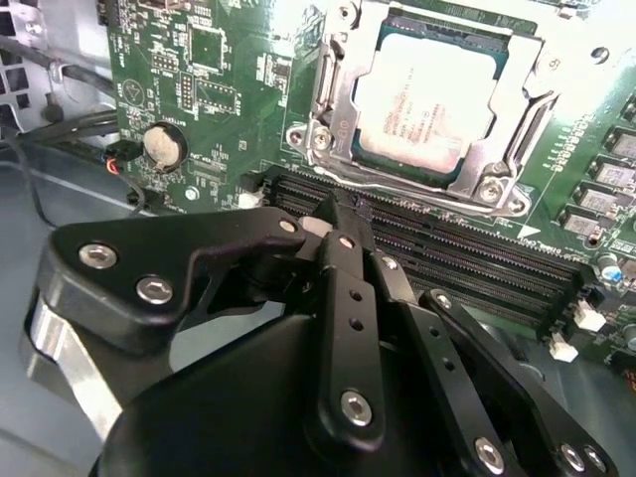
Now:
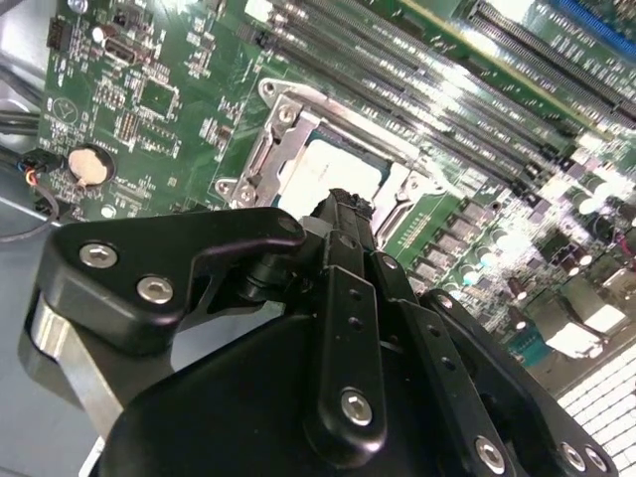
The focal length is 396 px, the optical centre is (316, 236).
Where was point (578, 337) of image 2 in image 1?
out of view
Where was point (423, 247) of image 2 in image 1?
[588, 166]
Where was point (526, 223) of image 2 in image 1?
out of view
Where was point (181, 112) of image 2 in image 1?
[233, 57]
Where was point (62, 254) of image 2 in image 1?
on the gripper
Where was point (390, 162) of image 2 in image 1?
[506, 38]
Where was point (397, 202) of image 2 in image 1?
[530, 100]
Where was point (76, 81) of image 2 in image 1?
[134, 57]
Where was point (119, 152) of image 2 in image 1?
[187, 124]
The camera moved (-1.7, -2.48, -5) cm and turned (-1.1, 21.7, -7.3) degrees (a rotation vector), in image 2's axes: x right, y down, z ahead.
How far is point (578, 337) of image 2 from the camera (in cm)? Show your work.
Same point in image 1: out of view, so can't triangulate
Depth by eye ≈ 20.1 cm
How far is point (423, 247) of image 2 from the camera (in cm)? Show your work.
Same point in image 1: (588, 166)
Lens distortion: small
Corrected for the turn = (588, 166) rotated by (1.1, -21.7, 7.3) degrees = (412, 191)
Shift in y = 191 - 247 = -56 px
Pixels from centre = 191 - 236 = -45 px
Depth = (focal length · move down - pixels from centre · move ahead) / shift = (396 · (-2.48) - (-45) · (-5)) / (-56) = (-982.08 - 225) / (-56) = -1207.08 / (-56) = 21.6 cm
